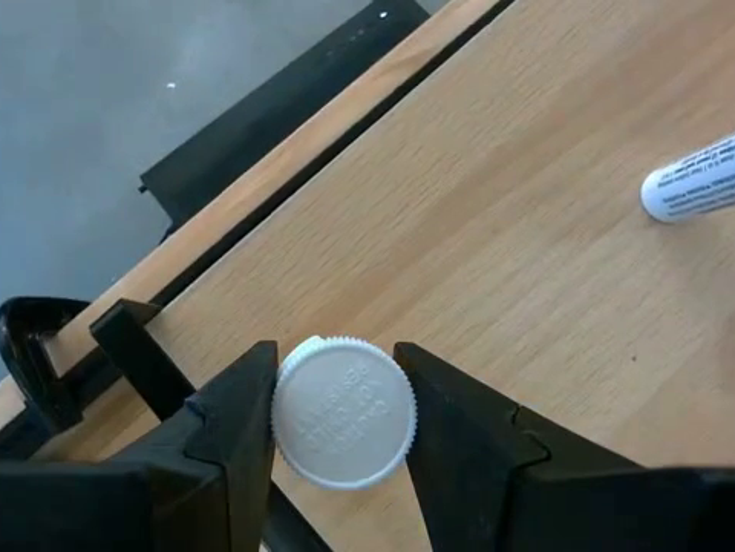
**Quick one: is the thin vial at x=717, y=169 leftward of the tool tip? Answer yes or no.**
No

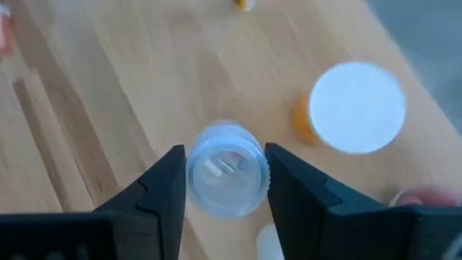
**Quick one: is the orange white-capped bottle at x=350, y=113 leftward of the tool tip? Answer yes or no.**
No

